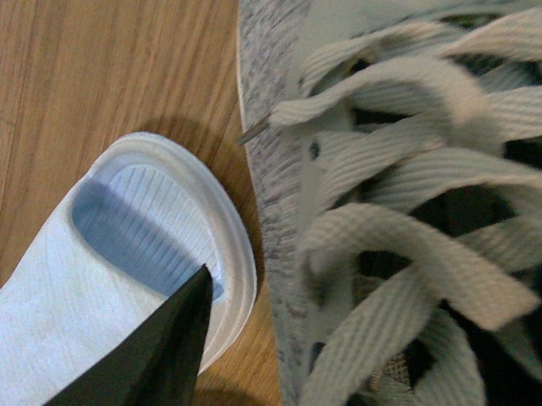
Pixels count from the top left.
Query: How far off is the pale blue slide at 127,255 from the point at 81,51 in millimetres? Just the number.
Result: 99
Query: Measure the point at 207,26 to the point at 161,183, straight line. Measure in millimetres. Just the number.
Result: 69
Query: From the point at 262,386, how far is the point at 63,151 in millimetres? Just the number.
Result: 159
Query: In this photo, does the pale blue slide at 127,255 lie less than 400 mm from the point the shot was taken from?
Result: yes
Query: Which is the more distant of the point at 262,386 and the point at 193,226?
Result: point at 262,386
Query: Find the depth of the point at 207,26. Measure in millimetres. Just the number.
Result: 142
Query: please estimate depth for the point at 161,183
Measure in millimetres. Just the number.
Result: 137
